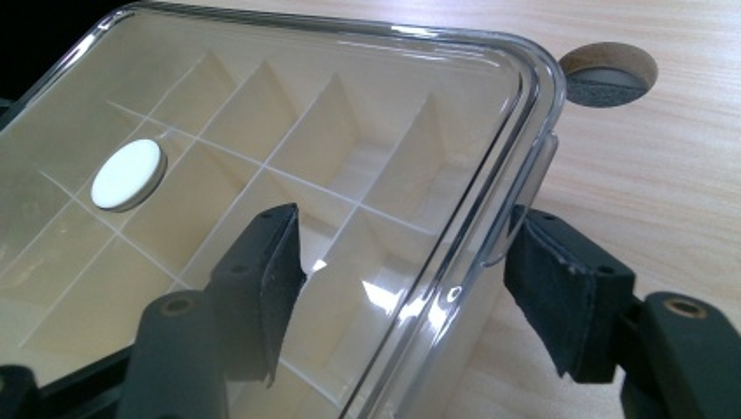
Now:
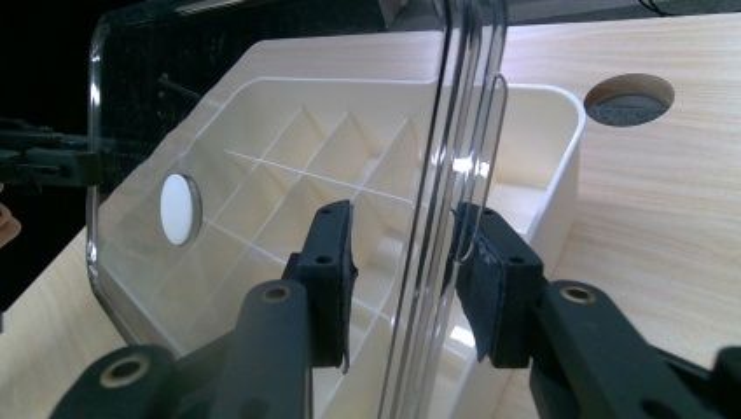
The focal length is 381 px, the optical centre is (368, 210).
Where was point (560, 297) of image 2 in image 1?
on the gripper
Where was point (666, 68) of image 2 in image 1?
[650, 40]
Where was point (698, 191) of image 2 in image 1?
[678, 195]
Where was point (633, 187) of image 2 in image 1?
[603, 185]
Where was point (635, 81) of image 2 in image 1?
[612, 52]
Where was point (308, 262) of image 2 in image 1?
on the gripper
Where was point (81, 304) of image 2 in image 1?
out of view
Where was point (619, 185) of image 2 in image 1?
[586, 181]
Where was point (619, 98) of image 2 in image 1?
[591, 72]
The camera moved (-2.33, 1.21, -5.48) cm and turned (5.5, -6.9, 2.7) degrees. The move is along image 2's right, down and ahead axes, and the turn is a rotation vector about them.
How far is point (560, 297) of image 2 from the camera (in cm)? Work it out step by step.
Same point in image 1: it moves with the camera, so can't triangulate
Depth by eye ≈ 7.0 cm
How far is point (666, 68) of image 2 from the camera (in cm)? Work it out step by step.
Same point in image 1: (650, 40)
Lens distortion: small
Corrected for the turn = (650, 40) rotated by (-5.5, 6.9, -2.7) degrees = (706, 53)
Shift in x = 706 − 666 = 40 px
Pixels from centre = 706 − 368 = 338 px
Depth = (focal length × move right − pixels from centre × move ahead) ÷ shift = (381 × (-2.33) − 338 × (-5.48)) ÷ 40 = (-887.73 − (-1852.24)) ÷ 40 = 964.51 ÷ 40 = 24.1 cm
